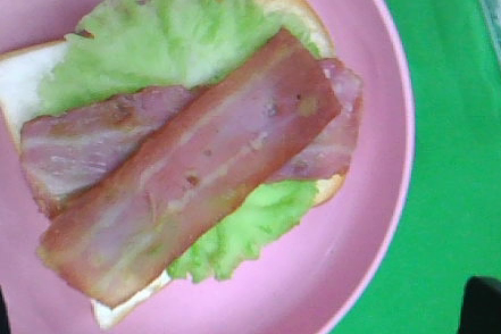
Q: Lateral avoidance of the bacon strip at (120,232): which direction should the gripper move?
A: Right
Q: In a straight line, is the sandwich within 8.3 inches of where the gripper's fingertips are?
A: Yes
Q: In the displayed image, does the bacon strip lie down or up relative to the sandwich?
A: Down
